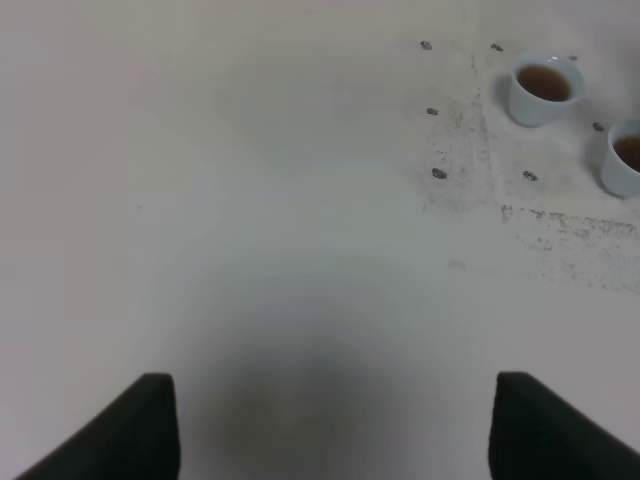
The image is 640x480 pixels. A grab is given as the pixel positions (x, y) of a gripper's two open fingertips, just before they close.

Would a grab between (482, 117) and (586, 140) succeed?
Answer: No

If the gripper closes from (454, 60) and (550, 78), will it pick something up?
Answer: No

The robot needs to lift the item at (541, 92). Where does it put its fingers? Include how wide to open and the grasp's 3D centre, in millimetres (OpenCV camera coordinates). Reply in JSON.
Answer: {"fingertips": [[491, 79], [579, 121]], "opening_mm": 85, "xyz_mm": [197, -108, 454]}

